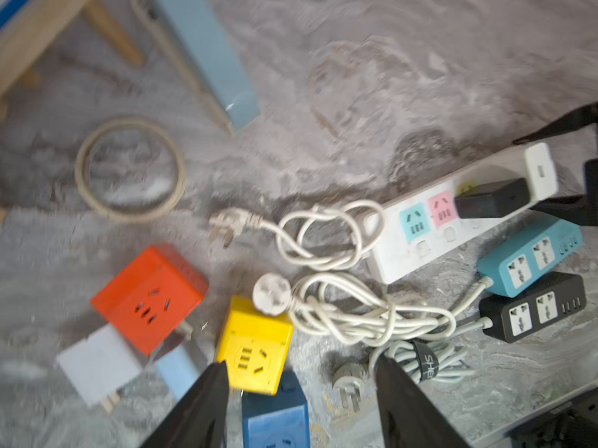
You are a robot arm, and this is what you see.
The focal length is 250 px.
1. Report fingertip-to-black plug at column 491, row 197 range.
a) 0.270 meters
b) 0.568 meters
a
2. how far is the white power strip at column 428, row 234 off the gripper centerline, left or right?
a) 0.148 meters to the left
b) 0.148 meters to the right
b
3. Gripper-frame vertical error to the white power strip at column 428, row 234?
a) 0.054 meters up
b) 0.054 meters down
b
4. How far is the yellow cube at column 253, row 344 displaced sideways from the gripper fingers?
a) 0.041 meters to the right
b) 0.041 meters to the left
b
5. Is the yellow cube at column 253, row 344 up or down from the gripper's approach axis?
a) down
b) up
a
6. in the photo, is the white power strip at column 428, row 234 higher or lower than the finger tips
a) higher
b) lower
a
